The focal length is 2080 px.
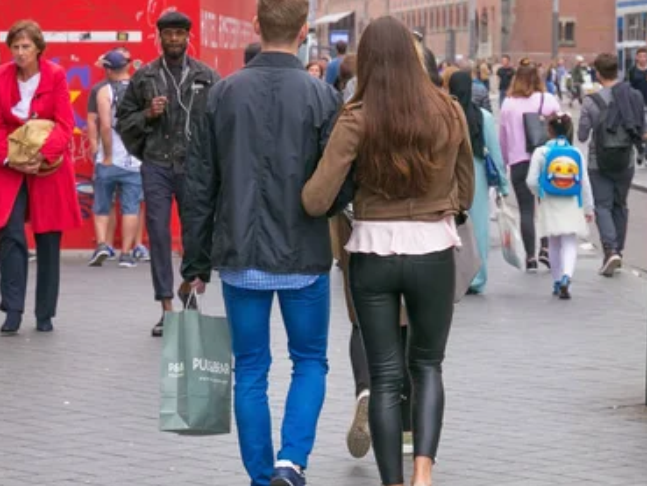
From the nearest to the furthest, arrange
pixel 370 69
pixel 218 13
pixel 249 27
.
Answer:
pixel 370 69 < pixel 218 13 < pixel 249 27

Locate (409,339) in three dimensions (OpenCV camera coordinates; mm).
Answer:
(294, 330, 7129)

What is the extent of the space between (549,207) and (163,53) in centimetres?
379

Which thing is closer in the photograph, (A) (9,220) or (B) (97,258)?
(A) (9,220)

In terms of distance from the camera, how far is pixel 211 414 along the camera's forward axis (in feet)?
23.6

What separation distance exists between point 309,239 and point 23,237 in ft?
18.0

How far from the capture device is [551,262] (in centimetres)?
1492

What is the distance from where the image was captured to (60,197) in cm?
1221

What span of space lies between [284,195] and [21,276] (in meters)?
5.58

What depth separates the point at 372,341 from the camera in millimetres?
6986

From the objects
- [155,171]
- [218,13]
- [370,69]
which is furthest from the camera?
[218,13]

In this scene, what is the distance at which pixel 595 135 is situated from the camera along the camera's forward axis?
1596cm

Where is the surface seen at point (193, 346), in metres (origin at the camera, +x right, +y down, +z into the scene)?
(-0.45, 0.36, 7.18)

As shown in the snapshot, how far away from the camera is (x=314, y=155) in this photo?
7063 millimetres

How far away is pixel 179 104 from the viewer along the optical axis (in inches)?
473

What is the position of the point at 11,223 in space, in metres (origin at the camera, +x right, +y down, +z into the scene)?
(-1.83, -0.11, 12.23)

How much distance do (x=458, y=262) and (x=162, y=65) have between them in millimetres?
4636

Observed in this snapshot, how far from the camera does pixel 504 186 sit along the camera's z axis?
49.6 ft

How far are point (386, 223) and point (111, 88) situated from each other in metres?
10.2

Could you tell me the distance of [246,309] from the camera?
7.08 metres

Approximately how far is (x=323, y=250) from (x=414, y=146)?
49 cm

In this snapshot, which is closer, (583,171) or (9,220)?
(9,220)
